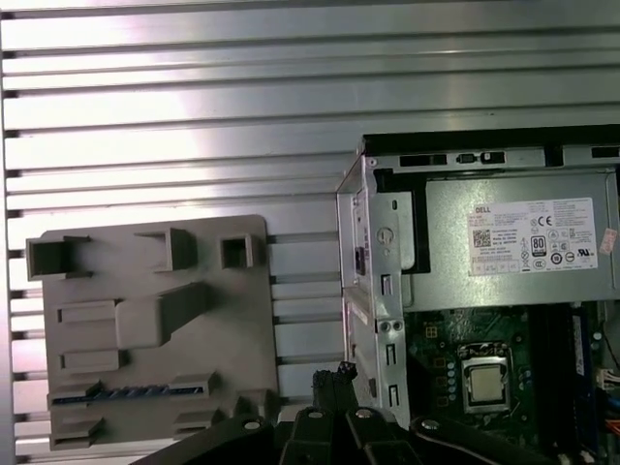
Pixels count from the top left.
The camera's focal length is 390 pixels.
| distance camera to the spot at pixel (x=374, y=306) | 20.9 cm. |
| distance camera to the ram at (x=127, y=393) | 34.9 cm. |
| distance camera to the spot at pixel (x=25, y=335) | 37.3 cm. |
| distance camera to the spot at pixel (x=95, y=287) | 36.7 cm. |
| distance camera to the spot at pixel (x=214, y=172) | 38.0 cm. |
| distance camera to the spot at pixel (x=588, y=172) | 22.7 cm. |
